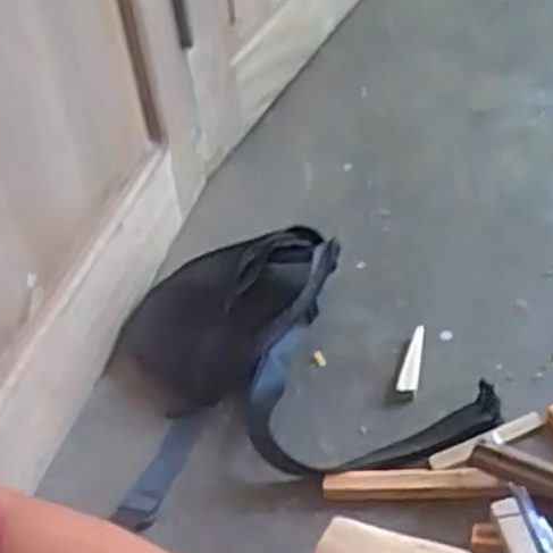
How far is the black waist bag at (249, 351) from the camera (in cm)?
79.5
